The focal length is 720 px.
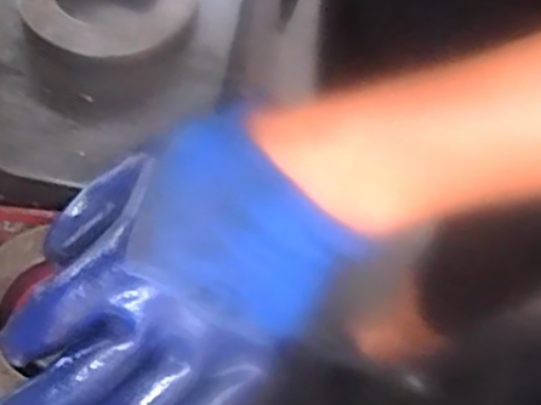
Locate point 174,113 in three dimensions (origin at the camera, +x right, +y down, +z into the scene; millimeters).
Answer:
(-50, -46, 368)

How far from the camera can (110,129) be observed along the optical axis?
14.28 inches

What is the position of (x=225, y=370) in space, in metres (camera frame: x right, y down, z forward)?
(-0.018, 0.065, 0.289)

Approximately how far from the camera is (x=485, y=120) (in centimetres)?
27.2

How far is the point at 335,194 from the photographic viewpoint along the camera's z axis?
278 millimetres

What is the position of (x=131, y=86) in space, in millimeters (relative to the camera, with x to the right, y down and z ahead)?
(-75, -62, 380)

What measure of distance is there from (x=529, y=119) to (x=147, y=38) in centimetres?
19.7

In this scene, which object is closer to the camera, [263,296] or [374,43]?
[263,296]

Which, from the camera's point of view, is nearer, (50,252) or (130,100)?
(50,252)

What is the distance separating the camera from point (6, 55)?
1.231ft

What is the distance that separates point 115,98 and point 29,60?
54 mm

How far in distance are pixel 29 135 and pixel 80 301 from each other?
0.382 ft

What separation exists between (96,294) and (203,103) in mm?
134

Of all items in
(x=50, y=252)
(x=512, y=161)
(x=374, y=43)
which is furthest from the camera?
(x=374, y=43)

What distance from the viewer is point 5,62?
0.37 meters

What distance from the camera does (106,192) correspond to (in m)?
0.32

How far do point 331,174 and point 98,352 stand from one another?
0.11 meters

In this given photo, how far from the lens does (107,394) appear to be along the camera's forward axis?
284mm

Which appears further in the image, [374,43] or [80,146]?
[374,43]

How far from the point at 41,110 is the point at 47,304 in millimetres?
123

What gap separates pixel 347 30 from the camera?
496 mm

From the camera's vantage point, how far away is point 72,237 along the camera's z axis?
1.049ft

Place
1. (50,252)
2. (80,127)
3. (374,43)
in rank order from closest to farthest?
1. (50,252)
2. (80,127)
3. (374,43)
